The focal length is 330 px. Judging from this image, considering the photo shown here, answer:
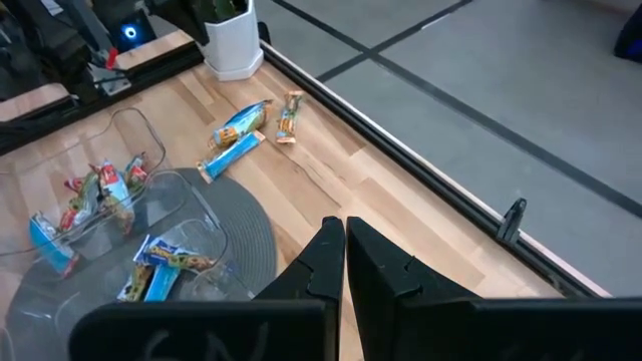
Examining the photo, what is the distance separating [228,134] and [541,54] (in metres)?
2.30

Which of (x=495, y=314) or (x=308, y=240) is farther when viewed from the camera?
(x=308, y=240)

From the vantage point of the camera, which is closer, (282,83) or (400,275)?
(400,275)

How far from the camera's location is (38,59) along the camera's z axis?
1.961ft

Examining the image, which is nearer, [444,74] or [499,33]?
[444,74]

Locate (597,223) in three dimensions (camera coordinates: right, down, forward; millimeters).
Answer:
(1169, 191, 1360)

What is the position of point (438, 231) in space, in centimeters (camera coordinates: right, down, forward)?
(17.4, 7.8, 47.6)

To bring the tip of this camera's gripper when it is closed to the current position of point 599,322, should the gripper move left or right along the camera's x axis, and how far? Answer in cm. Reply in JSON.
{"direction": "right", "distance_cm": 2.0}

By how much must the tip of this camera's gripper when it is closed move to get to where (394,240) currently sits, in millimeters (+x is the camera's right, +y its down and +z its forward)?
(99, 71, 364)

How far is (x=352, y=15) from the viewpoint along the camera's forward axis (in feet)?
8.22

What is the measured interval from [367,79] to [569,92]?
1147mm

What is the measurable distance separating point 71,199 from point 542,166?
70.60 inches

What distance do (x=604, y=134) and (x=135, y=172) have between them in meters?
2.09

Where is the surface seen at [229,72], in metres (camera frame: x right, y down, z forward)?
(-0.194, -0.228, 0.708)

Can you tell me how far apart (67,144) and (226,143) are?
339mm

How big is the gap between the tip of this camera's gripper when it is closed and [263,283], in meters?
0.37

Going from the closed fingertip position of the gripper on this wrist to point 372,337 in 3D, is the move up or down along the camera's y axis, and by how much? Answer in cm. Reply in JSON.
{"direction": "down", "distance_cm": 1.9}

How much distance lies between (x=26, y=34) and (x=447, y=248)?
79.2 centimetres

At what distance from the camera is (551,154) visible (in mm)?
1592

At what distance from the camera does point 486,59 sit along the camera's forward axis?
6.839 ft

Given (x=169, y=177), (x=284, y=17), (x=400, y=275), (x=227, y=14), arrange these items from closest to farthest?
(x=400, y=275) < (x=169, y=177) < (x=227, y=14) < (x=284, y=17)

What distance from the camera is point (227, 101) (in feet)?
2.25

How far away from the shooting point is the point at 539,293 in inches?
16.24

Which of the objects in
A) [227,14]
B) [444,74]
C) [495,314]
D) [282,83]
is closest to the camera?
[495,314]

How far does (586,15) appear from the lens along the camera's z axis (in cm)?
229.3

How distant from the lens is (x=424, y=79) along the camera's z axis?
2.00 m

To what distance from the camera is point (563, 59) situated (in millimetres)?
2028
